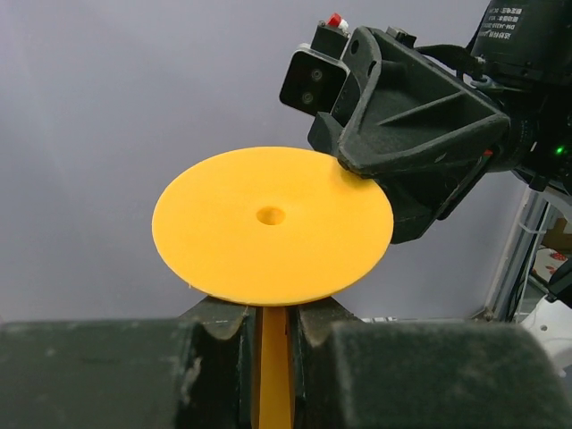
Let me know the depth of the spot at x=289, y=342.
about 9.2 centimetres
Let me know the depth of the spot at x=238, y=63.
about 46.7 centimetres
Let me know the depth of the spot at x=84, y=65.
about 46.4 centimetres
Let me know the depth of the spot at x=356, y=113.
about 13.9 centimetres
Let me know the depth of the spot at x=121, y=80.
about 47.4 centimetres
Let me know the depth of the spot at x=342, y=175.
about 12.5 centimetres
